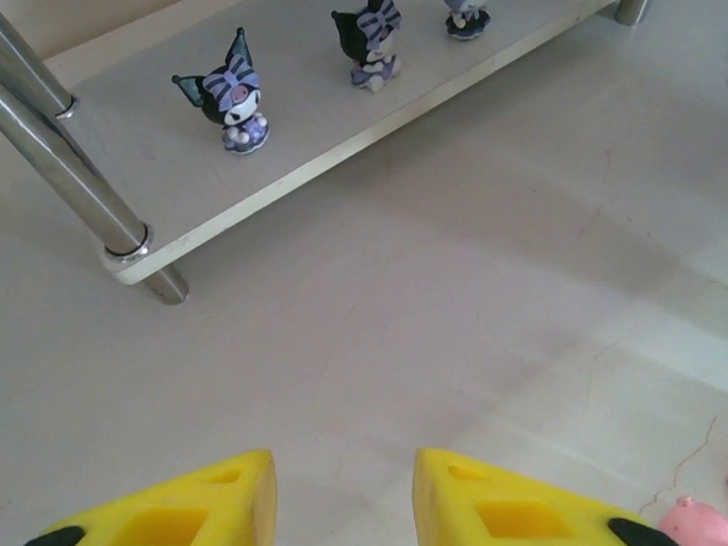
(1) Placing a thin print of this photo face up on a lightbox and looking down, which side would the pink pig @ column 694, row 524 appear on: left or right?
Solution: Right
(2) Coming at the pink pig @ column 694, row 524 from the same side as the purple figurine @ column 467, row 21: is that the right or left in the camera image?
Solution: Left
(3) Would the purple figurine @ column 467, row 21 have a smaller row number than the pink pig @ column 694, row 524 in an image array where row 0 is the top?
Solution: Yes
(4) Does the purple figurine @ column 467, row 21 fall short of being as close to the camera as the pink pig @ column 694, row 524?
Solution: Yes
